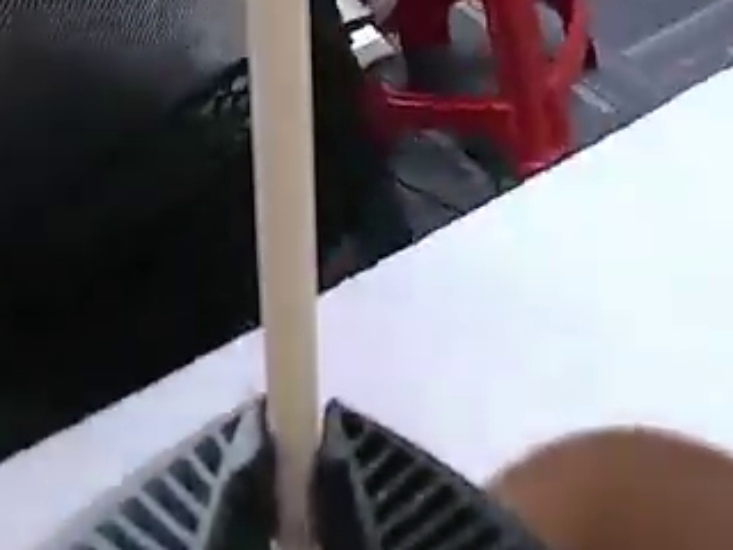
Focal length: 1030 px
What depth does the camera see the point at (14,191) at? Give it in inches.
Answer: 29.8in
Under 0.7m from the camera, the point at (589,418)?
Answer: Yes
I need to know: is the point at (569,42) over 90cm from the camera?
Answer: Yes
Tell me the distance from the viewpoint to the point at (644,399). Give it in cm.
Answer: 42.5cm
